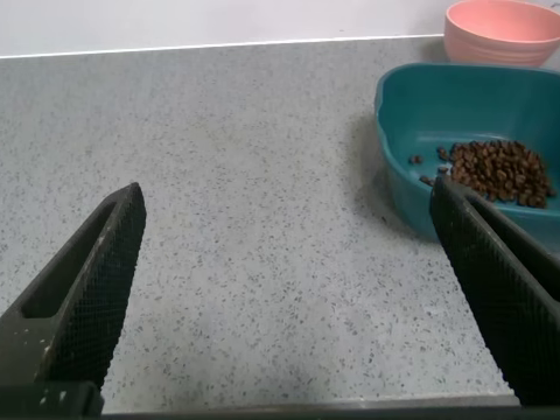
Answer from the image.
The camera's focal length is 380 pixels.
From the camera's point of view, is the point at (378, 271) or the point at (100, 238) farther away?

the point at (378, 271)

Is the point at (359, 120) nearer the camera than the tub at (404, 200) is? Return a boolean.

false

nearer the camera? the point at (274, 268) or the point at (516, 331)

the point at (516, 331)

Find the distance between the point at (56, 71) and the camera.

21.4 inches

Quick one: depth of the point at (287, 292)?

11.5 inches

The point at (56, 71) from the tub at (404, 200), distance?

21.0 inches

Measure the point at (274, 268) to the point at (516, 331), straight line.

9.2 inches

